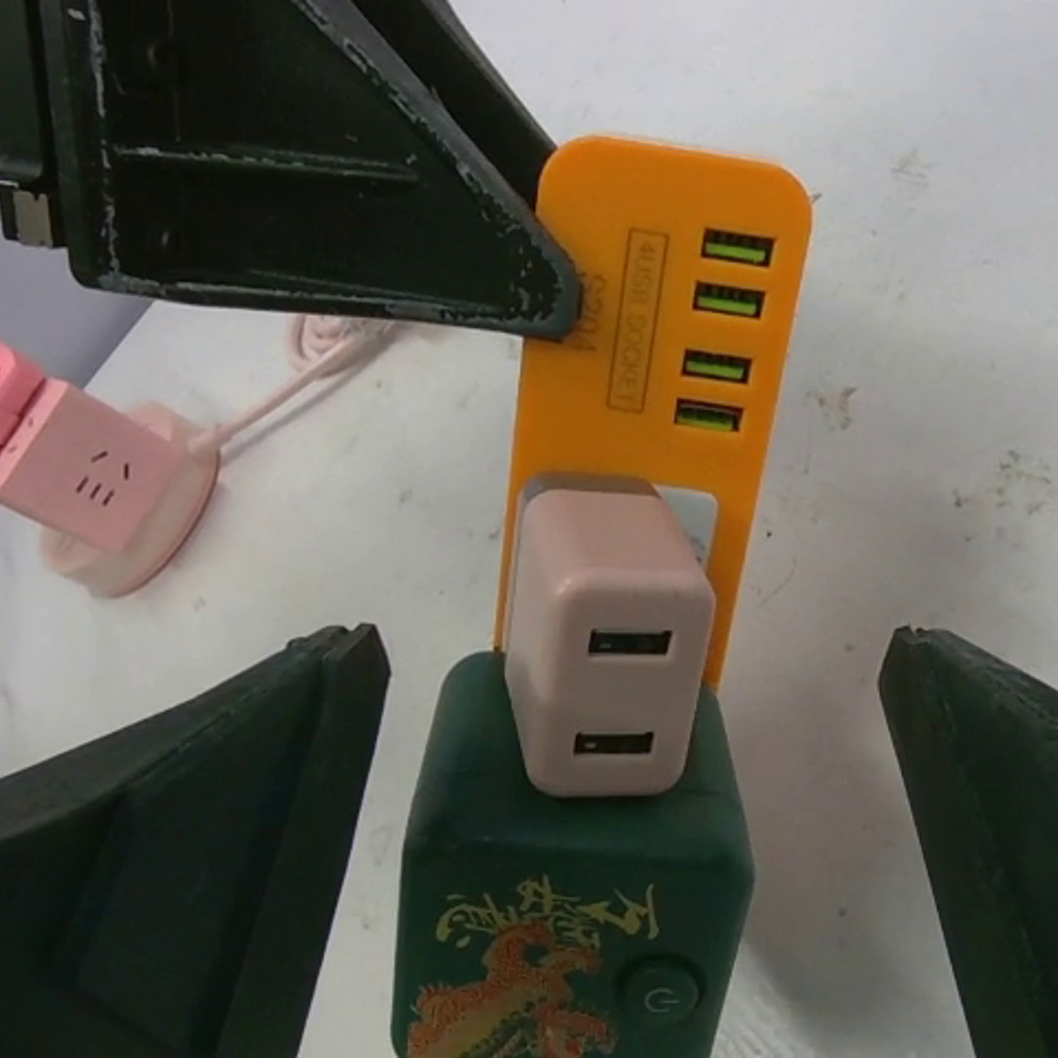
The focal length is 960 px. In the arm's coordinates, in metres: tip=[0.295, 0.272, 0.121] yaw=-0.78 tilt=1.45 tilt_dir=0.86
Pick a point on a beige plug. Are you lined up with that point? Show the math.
Beige plug: at (609, 589)
Spot straight below the gripper: (632, 644)
Offset right in the image ≈ 0.004 m
Offset up in the image ≈ 0.001 m
Image right, in the arm's axes = (cos(yaw), sin(yaw)) = (cos(-0.78), sin(-0.78)) = (0.711, -0.703)
Image up, in the arm's axes = (-sin(yaw), cos(yaw)) = (0.703, 0.711)
Move = offset right × image right + offset up × image up = 0.004 × (0.711, -0.703) + 0.001 × (0.703, 0.711) = (0.004, -0.002) m
Goal = tip + move = (0.295, 0.272) + (0.004, -0.002) = (0.299, 0.270) m
Distance to move = √(0.004² + (-0.002)²) = 0.004 m
Lined up (within 0.02 m)? 0.004 < 0.02, so yes
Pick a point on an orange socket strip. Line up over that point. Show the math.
Orange socket strip: at (682, 221)
Spot straight below the gripper: (632, 644)
Offset right in the image ≈ 0.019 m
Offset up in the image ≈ 0.070 m
Image right, in the arm's axes = (cos(yaw), sin(yaw)) = (cos(-0.78), sin(-0.78)) = (0.711, -0.703)
Image up, in the arm's axes = (-sin(yaw), cos(yaw)) = (0.703, 0.711)
Move = offset right × image right + offset up × image up = 0.019 × (0.711, -0.703) + 0.070 × (0.703, 0.711) = (0.063, 0.036) m
Goal = tip + move = (0.295, 0.272) + (0.063, 0.036) = (0.358, 0.308) m
Distance to move = √(0.063² + 0.036²) = 0.073 m
Lined up already (within 0.02 m)? 0.073 ≥ 0.02, so no
